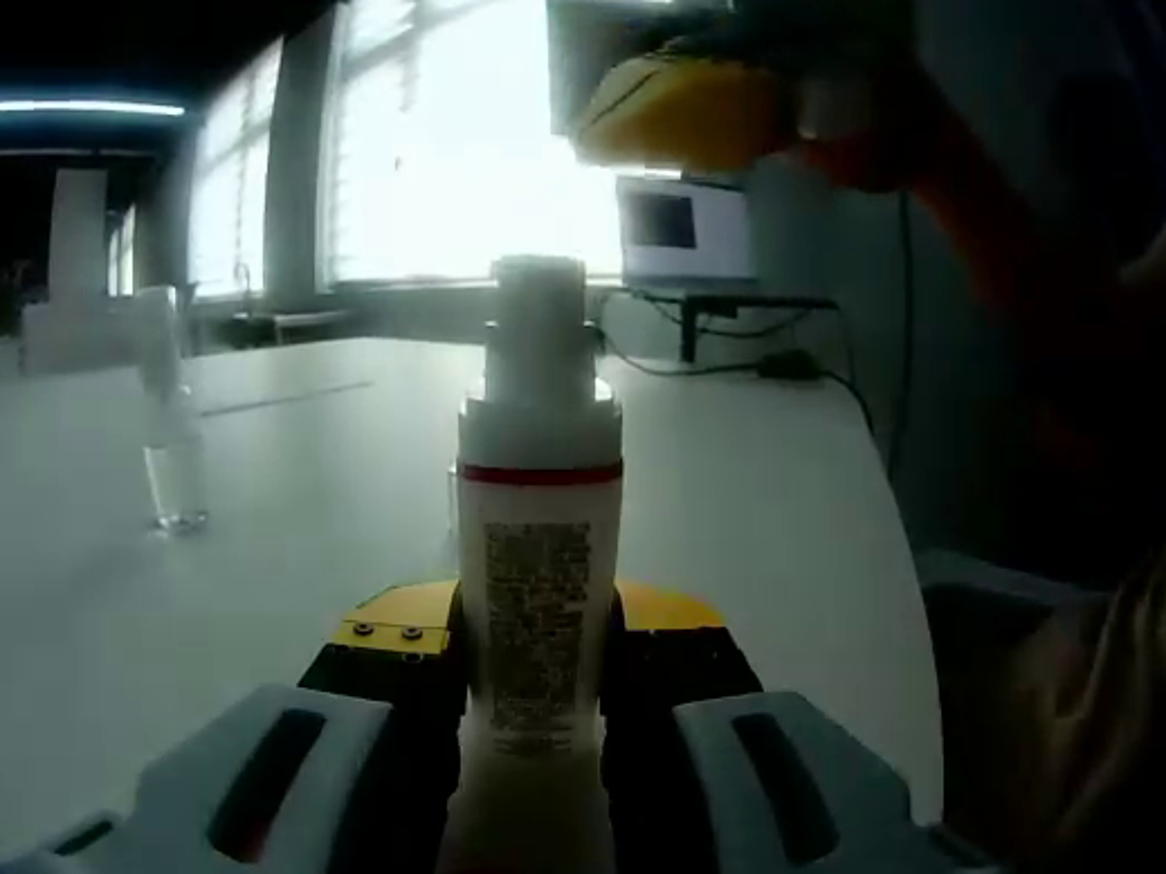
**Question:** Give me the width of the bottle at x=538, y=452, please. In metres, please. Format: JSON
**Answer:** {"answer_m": 0.027}

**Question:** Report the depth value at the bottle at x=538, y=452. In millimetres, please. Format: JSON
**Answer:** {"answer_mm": 75}

